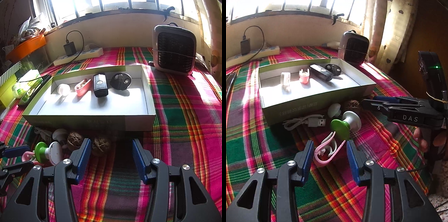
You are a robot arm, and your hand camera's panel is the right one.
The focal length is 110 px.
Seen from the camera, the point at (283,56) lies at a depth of 13.1 inches.
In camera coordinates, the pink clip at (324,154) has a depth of 5.0 inches.
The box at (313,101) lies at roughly 6.0 inches from the camera.
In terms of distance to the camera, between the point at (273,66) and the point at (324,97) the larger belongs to the point at (273,66).
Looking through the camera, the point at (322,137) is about 5.7 inches away.
